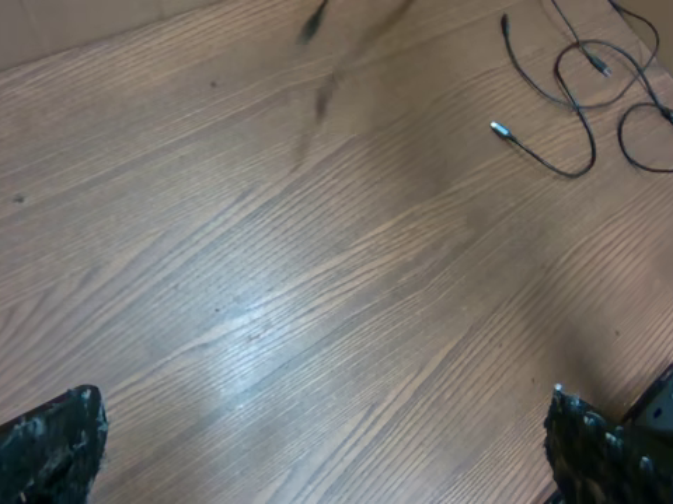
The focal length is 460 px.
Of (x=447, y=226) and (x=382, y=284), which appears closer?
(x=382, y=284)

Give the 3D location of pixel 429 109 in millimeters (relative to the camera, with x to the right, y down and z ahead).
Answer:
(132, -201, 644)

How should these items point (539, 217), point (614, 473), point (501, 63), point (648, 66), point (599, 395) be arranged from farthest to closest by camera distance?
1. point (648, 66)
2. point (501, 63)
3. point (539, 217)
4. point (599, 395)
5. point (614, 473)

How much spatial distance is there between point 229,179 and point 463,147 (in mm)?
326

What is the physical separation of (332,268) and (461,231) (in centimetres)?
18.4

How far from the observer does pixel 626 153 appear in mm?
715

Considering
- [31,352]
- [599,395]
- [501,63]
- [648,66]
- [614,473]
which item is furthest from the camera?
[648,66]

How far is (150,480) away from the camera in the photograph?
1.391 ft

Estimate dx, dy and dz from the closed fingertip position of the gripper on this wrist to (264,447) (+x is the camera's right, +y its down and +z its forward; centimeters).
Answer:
(-7.1, 16.3, 36.2)

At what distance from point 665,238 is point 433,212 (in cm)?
37.9

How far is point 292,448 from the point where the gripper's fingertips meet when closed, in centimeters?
40.7

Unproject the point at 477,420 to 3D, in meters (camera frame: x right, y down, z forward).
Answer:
(0.162, 0.194, 0.523)

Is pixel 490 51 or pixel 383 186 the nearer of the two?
pixel 383 186

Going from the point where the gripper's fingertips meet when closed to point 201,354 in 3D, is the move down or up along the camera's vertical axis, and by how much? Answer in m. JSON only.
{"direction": "down", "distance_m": 0.073}

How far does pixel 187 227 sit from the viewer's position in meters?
0.507

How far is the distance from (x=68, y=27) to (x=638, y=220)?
80.2 cm

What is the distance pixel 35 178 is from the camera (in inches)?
18.95

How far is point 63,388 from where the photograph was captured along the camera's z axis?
16.89 inches

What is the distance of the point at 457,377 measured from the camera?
0.532 meters

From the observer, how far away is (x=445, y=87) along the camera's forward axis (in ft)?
2.179

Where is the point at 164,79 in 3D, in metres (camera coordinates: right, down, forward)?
(-0.211, -0.212, 0.556)

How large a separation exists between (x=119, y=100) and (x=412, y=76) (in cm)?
39.2

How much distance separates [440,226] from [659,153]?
0.433 metres

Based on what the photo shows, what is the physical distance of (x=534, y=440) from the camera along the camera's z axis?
53.2cm

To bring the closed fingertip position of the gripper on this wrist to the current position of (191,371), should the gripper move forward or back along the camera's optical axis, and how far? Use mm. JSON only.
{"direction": "forward", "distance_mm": 367}

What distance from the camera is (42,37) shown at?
0.503 metres

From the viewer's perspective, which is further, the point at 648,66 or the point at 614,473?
the point at 648,66
